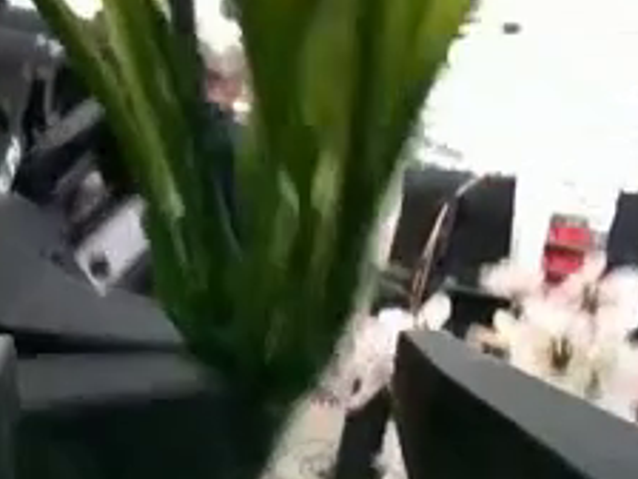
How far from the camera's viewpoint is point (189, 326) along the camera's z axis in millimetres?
115

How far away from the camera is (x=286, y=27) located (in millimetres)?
93

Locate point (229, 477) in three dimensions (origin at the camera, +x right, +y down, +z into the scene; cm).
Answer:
(-1.1, 2.9, 11.4)

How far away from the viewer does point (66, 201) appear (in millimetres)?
189

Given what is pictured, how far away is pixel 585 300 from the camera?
327 mm

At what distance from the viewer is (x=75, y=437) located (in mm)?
114

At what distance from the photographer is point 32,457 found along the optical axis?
0.116 meters

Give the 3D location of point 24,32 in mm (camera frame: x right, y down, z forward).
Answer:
(-118, -84, 353)

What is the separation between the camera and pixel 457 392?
92mm

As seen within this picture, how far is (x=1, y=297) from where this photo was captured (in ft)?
0.465

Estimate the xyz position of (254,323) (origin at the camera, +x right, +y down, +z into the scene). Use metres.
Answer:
(-0.008, 0.010, 0.109)

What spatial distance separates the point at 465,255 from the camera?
4.114m
